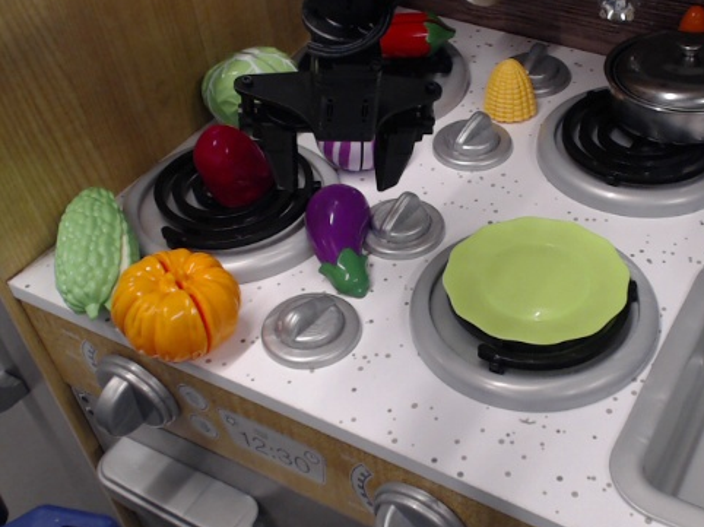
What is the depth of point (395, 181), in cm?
48.6
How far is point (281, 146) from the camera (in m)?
0.452
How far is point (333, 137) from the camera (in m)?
0.424
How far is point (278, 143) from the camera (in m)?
0.450
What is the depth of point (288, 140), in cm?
44.9
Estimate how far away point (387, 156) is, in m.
0.468
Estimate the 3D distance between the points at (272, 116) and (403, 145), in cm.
6.8
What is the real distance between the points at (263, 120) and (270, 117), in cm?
0.4
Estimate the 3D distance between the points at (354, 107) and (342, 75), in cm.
2.0
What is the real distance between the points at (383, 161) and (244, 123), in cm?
7.8
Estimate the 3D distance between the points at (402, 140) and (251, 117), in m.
0.076
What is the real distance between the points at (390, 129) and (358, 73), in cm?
6.5
